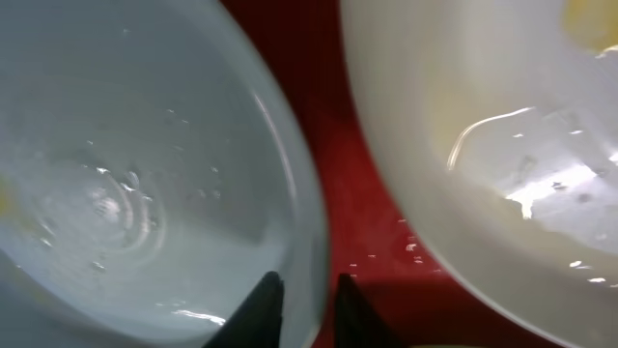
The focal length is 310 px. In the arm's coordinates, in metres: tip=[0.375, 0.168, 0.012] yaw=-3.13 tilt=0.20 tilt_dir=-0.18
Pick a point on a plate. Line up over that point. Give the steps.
Plate: at (126, 174)
Where the gripper would land: (314, 256)
Error right in the image: about -0.071 m
Error up in the image: about 0.024 m
Image right, in the arm's axes = (cos(yaw), sin(yaw)) = (cos(-3.13), sin(-3.13)) = (-1.000, -0.012)
Image up, in the arm's axes = (-sin(yaw), cos(yaw)) = (0.012, -1.000)
Move = error right * image right + error up * image up = -0.071 * (-1.000, -0.012) + 0.024 * (0.012, -1.000) = (0.071, -0.023) m
Target = tip + move = (0.375, 0.168) + (0.071, -0.023) = (0.446, 0.145) m
Distance to move = sqrt(0.071^2 + (-0.023)^2) = 0.075 m
Lined up before the move (within 0.02 m)? 0.075 >= 0.02, so no
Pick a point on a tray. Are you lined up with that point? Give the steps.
Tray: at (357, 193)
Where the gripper would land: (314, 256)
Error right in the image: about 0.012 m
Error up in the image: about 0.024 m
Image right, in the arm's axes = (cos(yaw), sin(yaw)) = (cos(-3.13), sin(-3.13)) = (-1.000, -0.012)
Image up, in the arm's axes = (-sin(yaw), cos(yaw)) = (0.012, -1.000)
Move = error right * image right + error up * image up = 0.012 * (-1.000, -0.012) + 0.024 * (0.012, -1.000) = (-0.012, -0.024) m
Target = tip + move = (0.375, 0.168) + (-0.012, -0.024) = (0.363, 0.144) m
Distance to move = sqrt((-0.012)^2 + (-0.024)^2) = 0.027 m
Lined up (within 0.02 m)? 0.027 >= 0.02, so no
